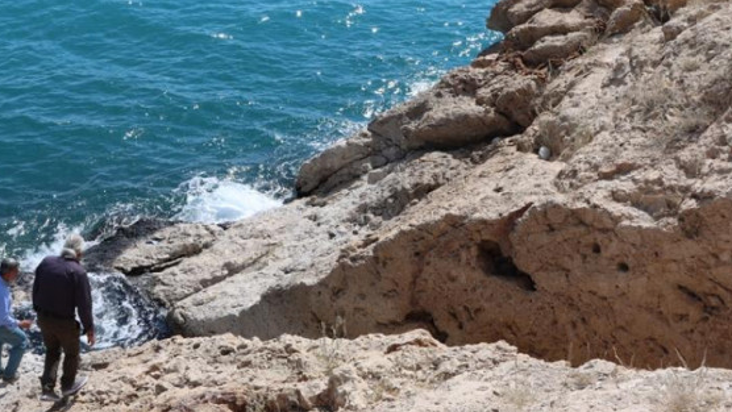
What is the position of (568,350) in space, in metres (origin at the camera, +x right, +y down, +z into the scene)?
(1.98, 1.43, 10.36)

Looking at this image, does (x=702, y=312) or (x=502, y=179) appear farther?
(x=502, y=179)

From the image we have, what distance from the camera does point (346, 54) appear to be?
24.1 metres

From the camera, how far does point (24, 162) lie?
19397mm

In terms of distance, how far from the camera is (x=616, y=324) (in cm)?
1010

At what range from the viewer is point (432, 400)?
779 cm

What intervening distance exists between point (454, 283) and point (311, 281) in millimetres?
1931

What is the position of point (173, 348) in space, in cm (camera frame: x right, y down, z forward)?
(-194, 143, 1037)

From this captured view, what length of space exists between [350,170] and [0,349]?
592cm

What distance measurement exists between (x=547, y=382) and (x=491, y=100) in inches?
264

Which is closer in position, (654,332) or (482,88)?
(654,332)

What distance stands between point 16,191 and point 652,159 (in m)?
12.3

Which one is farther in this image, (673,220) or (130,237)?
(130,237)

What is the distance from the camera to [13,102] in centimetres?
2130

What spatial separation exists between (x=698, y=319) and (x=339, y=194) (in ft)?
21.6

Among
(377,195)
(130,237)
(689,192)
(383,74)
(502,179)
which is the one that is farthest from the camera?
(383,74)

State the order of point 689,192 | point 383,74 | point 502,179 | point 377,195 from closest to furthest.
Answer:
point 689,192 → point 502,179 → point 377,195 → point 383,74

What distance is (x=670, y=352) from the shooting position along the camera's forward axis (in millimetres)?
9867

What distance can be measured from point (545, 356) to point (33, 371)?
6.11 m

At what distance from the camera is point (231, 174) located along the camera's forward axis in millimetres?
19184

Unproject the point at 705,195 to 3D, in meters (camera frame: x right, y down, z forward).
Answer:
(3.00, -0.09, 9.44)

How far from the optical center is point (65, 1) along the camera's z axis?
25.4 meters

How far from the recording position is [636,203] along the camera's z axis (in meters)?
9.89
